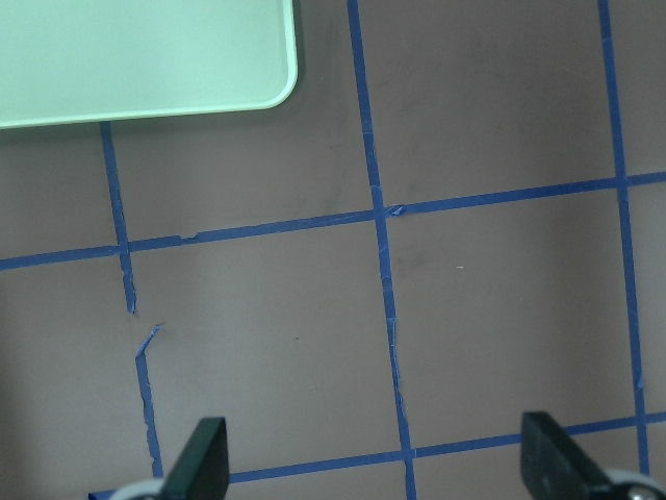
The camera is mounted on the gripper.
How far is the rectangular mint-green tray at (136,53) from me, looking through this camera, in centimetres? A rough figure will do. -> 44 cm.
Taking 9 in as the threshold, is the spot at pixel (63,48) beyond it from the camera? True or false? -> True.
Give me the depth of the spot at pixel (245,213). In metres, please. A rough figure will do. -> 0.46 m.
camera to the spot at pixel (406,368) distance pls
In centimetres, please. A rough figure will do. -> 47 cm.
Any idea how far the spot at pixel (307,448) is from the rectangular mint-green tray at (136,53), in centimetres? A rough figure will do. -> 41 cm.
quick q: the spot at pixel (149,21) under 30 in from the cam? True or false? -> True.
